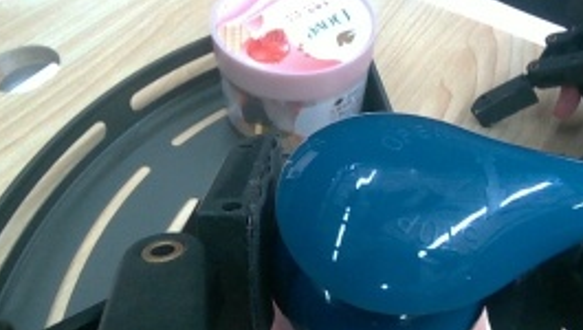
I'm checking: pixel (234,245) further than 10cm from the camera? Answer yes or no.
no
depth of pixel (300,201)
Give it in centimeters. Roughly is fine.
Its depth is about 8cm.
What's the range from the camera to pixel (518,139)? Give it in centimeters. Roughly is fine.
Its depth is about 31cm.
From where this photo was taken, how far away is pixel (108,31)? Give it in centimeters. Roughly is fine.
38cm from the camera.
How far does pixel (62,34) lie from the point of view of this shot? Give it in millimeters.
381mm.
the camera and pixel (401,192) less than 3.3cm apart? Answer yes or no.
no
